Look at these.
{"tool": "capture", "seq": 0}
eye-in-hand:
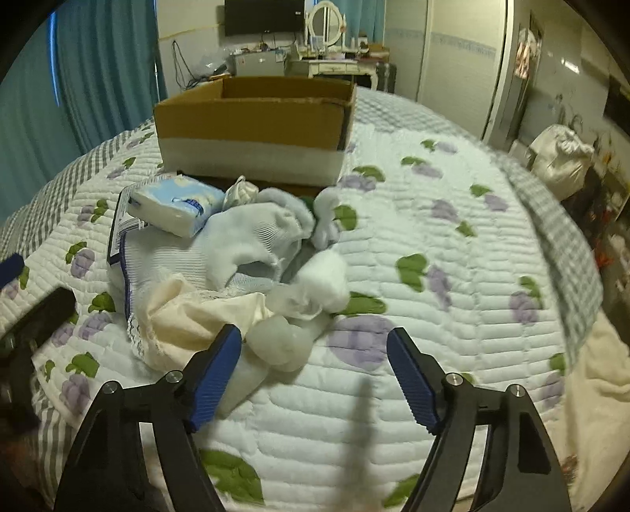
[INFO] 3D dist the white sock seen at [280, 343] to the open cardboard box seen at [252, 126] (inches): 7.4
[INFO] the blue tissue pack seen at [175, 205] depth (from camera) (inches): 5.0
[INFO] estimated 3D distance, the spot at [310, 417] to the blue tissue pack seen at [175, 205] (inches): 5.7
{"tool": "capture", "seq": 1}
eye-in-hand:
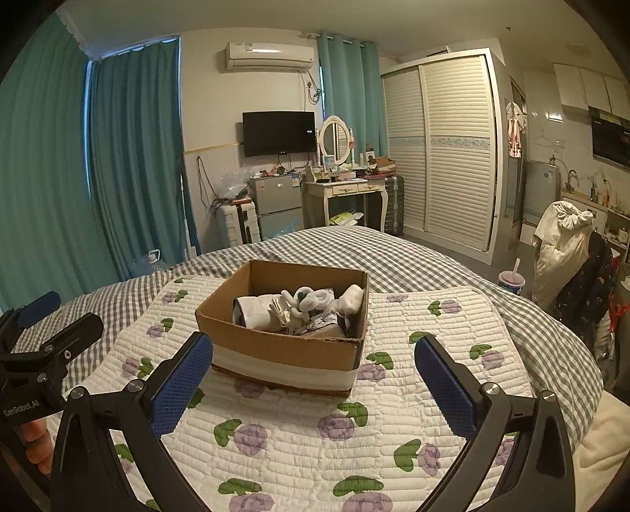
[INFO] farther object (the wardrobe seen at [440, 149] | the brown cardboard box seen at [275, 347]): wardrobe
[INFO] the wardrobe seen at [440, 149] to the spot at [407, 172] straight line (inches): 21.8
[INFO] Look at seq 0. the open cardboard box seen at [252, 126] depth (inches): 7.7
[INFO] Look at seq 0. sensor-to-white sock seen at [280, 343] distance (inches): 4.5
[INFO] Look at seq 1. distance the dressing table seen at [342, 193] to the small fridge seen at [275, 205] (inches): 25.1
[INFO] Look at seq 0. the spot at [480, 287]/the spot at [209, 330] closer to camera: spot at [209, 330]
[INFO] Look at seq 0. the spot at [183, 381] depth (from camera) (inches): 2.7
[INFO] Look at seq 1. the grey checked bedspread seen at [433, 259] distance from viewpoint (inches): 22.8
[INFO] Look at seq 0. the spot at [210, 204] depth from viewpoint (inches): 6.1
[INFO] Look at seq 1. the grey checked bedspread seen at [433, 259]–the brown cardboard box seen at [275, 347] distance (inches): 19.1
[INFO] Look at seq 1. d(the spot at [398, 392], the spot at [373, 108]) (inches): 116.2
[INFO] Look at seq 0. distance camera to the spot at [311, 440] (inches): 4.1
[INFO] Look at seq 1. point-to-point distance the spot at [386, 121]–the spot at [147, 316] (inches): 120.2
